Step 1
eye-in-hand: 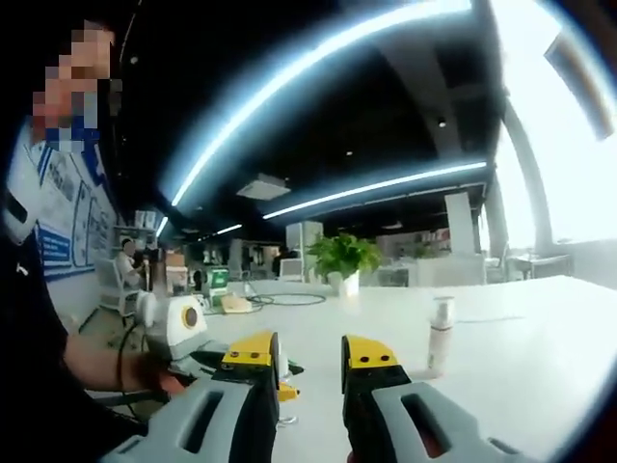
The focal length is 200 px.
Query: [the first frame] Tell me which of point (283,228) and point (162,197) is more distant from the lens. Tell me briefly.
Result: Looks like point (283,228).
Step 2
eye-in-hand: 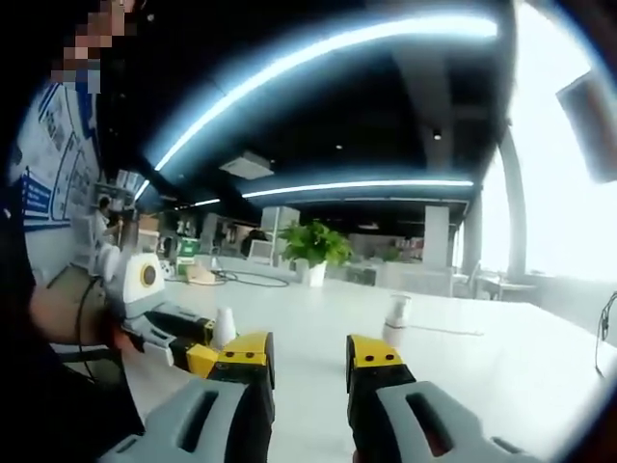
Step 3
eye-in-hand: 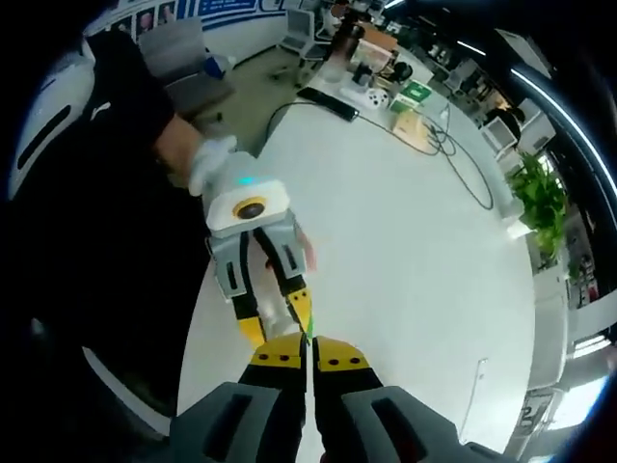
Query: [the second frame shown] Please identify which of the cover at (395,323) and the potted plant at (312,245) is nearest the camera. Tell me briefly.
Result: That's the cover.
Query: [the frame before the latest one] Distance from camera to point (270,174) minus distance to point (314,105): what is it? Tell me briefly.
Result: Estimated 1.89 metres.
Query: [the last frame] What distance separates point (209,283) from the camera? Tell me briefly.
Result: Looks like 0.23 metres.
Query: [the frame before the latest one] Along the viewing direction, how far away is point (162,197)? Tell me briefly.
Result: Looks like 4.79 metres.
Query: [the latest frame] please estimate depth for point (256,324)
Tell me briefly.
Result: About 0.16 metres from the camera.
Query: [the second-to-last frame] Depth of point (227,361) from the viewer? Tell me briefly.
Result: Looks like 0.07 metres.
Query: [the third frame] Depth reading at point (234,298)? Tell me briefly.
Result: Close to 0.17 metres.
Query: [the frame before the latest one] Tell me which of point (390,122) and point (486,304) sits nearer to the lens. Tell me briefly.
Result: Point (486,304).
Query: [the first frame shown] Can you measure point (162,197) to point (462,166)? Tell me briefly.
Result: About 6.44 metres apart.
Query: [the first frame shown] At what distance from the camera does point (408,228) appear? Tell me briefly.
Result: I'd say 5.28 metres.
